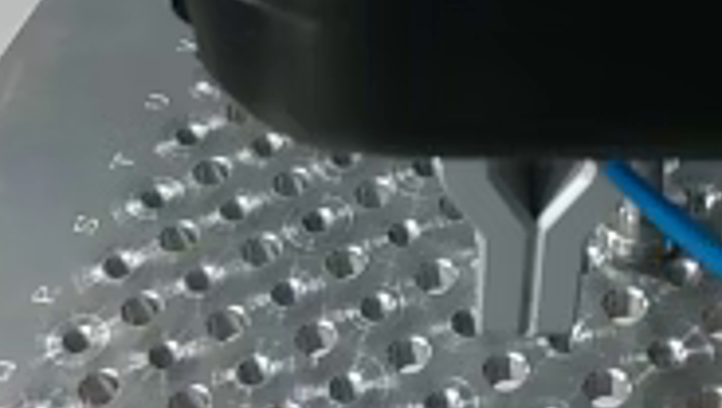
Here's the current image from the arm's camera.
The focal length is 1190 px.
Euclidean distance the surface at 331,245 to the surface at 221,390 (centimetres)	4.1
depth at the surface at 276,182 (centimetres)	27.6
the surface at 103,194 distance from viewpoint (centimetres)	28.1
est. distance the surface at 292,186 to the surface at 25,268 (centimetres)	6.2
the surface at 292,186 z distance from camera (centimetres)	27.5
